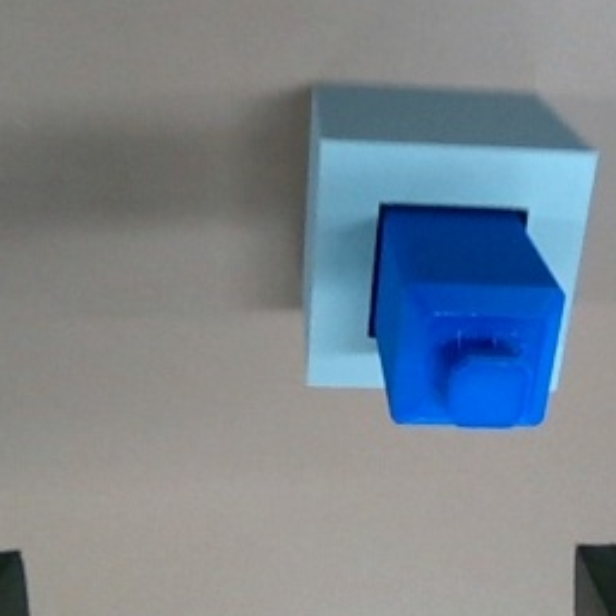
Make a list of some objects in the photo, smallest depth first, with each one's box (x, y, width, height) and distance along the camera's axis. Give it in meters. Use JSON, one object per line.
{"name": "blue plastic block", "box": [374, 206, 192, 223], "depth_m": 0.248}
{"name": "light blue box", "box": [304, 84, 293, 304], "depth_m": 0.298}

